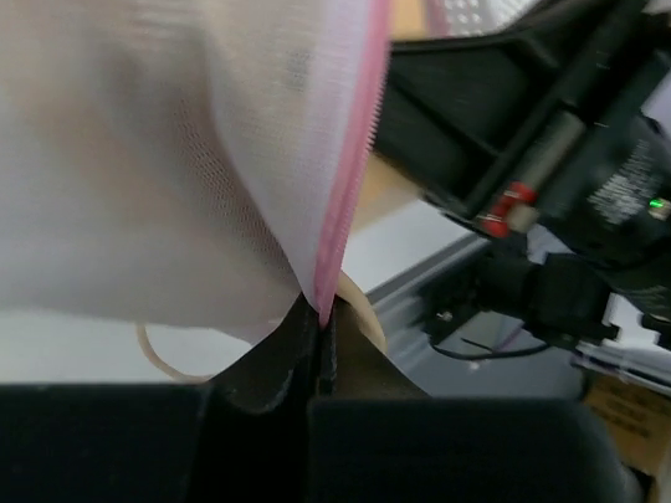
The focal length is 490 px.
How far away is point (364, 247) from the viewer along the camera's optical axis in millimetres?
421

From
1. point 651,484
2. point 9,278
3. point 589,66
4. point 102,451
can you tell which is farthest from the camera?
point 651,484

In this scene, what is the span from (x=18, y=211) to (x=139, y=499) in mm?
254

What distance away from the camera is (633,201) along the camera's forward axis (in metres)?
0.180

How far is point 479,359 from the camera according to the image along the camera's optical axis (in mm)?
559

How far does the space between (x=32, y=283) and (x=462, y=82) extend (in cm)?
23.1

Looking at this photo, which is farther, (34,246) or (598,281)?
(598,281)

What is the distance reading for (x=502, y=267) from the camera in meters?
0.510

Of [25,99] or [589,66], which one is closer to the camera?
[589,66]

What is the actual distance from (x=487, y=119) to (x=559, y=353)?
69.1 centimetres

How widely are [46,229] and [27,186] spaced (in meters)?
0.023

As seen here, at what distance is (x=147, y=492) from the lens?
0.030m

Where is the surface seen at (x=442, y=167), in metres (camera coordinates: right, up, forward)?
(0.039, 0.031, 0.174)

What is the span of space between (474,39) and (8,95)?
0.205 meters

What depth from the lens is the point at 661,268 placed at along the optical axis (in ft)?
0.637

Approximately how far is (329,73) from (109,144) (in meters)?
0.144

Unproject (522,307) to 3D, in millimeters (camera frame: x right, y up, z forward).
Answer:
(188, -56, 484)

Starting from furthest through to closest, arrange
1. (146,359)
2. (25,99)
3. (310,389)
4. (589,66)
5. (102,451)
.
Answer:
(146,359)
(25,99)
(589,66)
(310,389)
(102,451)

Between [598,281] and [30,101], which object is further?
[598,281]

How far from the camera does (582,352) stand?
765 millimetres

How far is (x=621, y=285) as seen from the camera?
0.211 m

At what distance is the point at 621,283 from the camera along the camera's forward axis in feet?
0.690

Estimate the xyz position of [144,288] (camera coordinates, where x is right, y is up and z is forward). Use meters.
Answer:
(-0.108, -0.021, 0.277)
